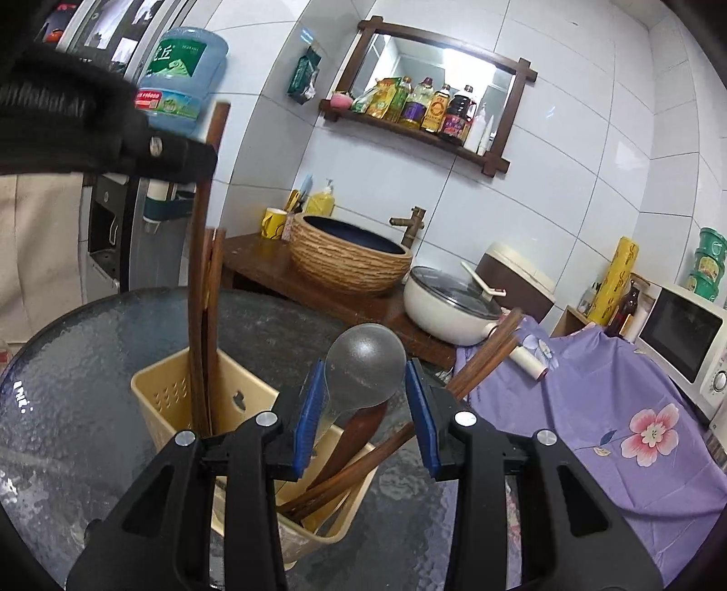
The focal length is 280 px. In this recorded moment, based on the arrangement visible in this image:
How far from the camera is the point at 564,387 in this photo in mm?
546

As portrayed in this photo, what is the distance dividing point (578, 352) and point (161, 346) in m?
1.060

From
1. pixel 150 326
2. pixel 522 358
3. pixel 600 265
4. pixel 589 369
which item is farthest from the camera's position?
pixel 600 265

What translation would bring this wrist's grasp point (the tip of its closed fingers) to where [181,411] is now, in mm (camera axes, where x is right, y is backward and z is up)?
(-138, -34, -52)

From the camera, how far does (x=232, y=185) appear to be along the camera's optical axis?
76.1 cm

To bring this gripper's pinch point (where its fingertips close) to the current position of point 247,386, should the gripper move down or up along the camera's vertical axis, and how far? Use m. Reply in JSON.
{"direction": "down", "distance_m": 0.026}

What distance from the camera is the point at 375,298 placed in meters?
0.820

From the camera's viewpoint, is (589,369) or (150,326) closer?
(150,326)

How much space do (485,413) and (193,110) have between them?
118.7cm

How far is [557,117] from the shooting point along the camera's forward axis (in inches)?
29.87

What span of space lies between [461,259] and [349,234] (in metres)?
0.441

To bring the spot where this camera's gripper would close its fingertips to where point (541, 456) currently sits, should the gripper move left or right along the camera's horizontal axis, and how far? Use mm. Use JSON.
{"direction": "right", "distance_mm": 47}

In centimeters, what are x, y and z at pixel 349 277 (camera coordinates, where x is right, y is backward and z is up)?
(-3.8, -71.8, 4.1)

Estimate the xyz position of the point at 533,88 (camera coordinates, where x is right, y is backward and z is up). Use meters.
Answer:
(0.692, -0.750, 0.835)

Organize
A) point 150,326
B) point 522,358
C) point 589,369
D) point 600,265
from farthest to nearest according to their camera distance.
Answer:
1. point 600,265
2. point 589,369
3. point 522,358
4. point 150,326

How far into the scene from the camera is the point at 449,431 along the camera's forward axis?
7.5 cm

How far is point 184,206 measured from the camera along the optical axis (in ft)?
2.208

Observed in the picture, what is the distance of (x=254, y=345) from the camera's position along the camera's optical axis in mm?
432

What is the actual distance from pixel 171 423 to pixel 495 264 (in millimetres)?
877

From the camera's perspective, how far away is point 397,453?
1.081ft

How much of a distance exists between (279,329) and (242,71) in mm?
830

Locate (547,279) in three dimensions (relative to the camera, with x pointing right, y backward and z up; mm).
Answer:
(618, -793, 47)

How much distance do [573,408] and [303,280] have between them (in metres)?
0.801

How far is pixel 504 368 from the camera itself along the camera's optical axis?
607mm

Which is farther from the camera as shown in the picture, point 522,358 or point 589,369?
point 589,369

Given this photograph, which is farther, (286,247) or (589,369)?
(286,247)

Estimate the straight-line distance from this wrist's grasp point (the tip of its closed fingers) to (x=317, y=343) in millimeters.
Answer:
394
